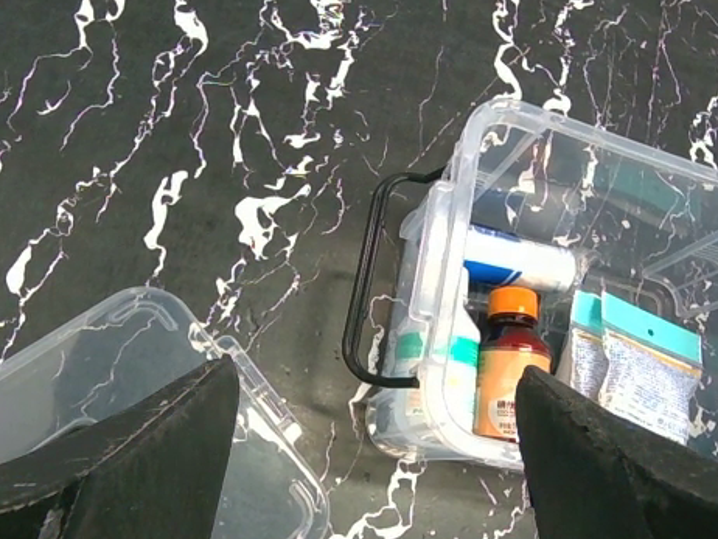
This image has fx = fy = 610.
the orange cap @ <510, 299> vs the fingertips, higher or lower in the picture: higher
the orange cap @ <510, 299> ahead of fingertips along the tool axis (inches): 5.9
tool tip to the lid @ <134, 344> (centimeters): 22.1
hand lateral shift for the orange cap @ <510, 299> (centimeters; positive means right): +7.6
